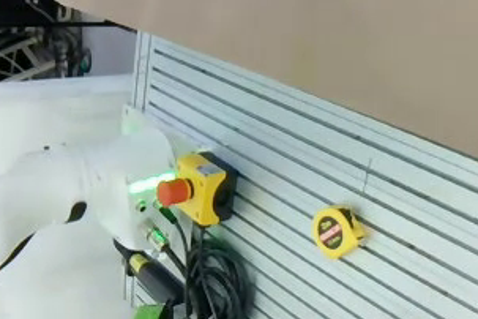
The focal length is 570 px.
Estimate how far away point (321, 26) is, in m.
0.474
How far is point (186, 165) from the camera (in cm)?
79.1
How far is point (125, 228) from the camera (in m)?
0.858
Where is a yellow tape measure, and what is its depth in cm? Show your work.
Position in the image: (339, 231)
Edges: (323, 211), (349, 250)
Size in the image = √((349 - 323)² + (250 - 211)²) = 47 px
Real size ≈ 5.5 cm
Distance from the camera = focal length · real size / size in the image = 570 · 5.5 / 47 = 66.7 cm
